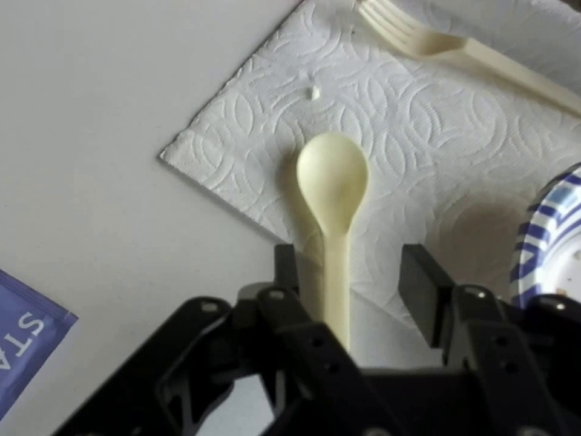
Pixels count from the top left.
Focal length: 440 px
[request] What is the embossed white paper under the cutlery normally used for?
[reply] It is normally used for wiping hands, mouths or small spills.
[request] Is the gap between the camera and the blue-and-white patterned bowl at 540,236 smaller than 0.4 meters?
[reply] yes
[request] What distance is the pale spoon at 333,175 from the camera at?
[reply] 0.226 meters
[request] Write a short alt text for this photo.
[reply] A black gripper reaches over a pale spoon lying partly on an embossed paper napkin, with a fork, a striped dish and a blue packet nearby.
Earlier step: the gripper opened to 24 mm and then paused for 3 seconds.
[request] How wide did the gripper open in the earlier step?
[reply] 24 mm
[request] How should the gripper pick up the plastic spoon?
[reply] Close gently around the handle so that the thin plastic doesn't bend or snap.
